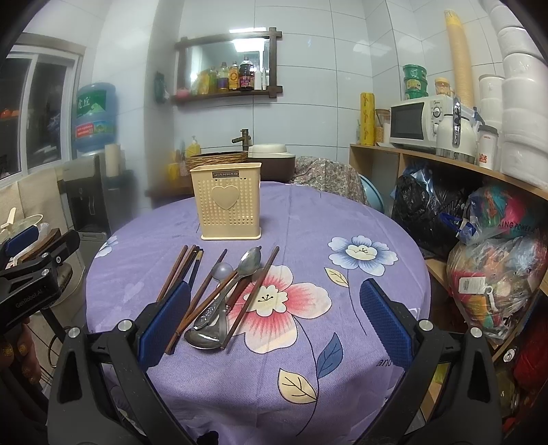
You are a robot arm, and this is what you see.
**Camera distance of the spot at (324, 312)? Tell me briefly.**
25.1 cm.

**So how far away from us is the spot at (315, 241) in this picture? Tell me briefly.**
43.5 cm or so.

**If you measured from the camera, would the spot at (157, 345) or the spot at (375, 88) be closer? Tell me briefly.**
Going with the spot at (157, 345).

